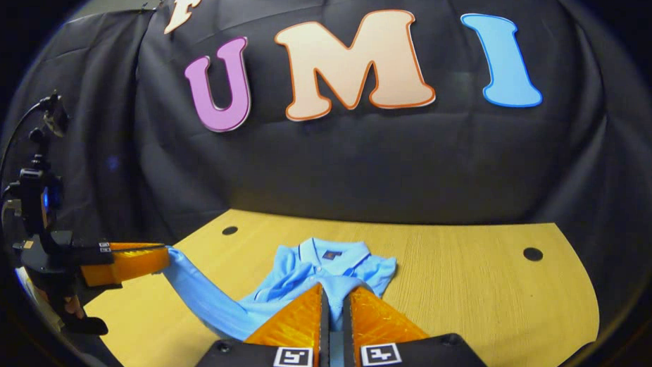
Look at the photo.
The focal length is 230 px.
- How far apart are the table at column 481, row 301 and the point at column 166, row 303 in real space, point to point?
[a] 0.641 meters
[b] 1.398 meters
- [a] 0.641 meters
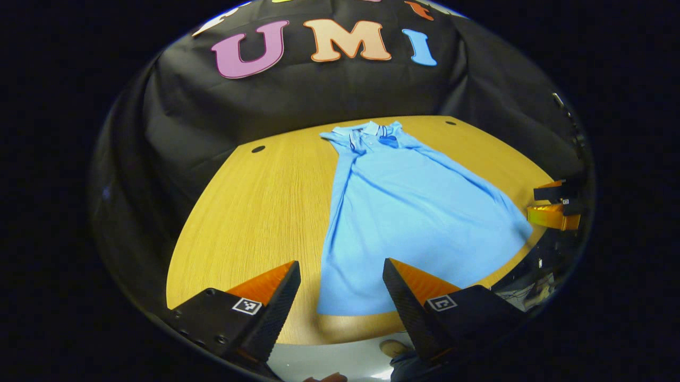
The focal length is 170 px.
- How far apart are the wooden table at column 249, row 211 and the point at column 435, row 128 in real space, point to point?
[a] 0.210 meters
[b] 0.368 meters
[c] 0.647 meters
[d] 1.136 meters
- [c] 0.647 meters
